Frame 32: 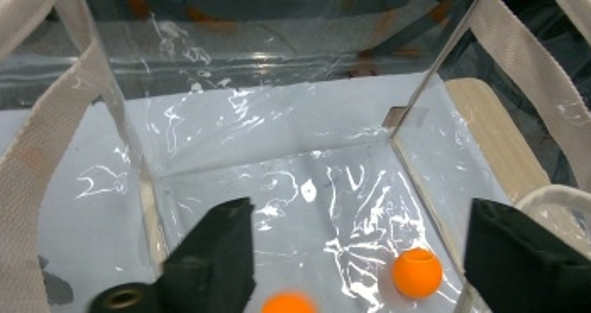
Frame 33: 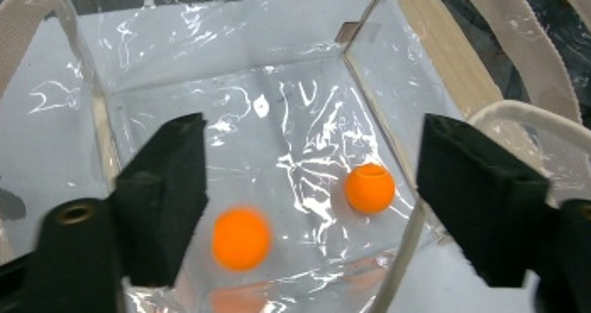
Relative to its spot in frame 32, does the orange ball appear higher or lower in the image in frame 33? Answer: higher
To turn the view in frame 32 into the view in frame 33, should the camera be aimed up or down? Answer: down
